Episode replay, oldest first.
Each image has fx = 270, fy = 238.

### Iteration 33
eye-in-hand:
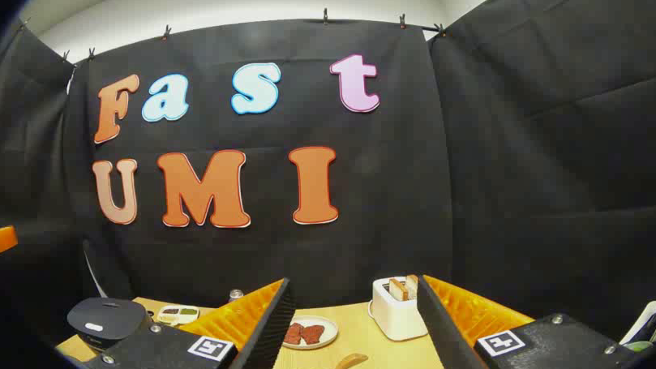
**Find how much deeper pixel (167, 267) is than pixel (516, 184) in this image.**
17.3 centimeters


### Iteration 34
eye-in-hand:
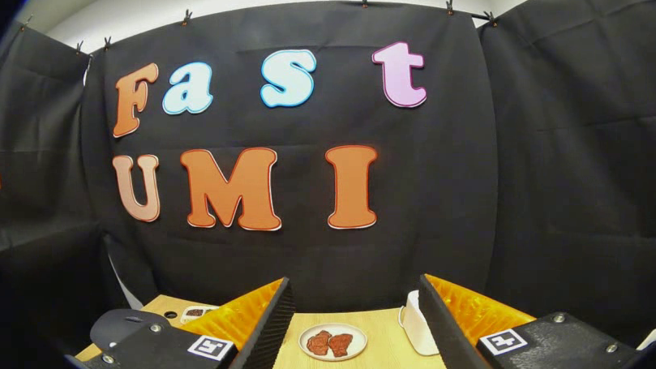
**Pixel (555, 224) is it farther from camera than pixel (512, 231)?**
No

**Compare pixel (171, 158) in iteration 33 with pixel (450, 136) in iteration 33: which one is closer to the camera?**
Pixel (171, 158) in iteration 33

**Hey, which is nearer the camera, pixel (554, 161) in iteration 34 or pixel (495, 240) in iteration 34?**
Pixel (554, 161) in iteration 34

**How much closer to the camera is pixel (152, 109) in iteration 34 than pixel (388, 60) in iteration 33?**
16.7 centimeters

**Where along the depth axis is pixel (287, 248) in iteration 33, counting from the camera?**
90.9 centimeters

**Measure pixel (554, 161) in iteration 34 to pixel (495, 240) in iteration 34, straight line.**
42.1 centimeters

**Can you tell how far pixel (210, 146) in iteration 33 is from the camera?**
87.0 centimeters

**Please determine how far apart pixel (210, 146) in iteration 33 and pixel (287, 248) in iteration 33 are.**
50.2 centimeters

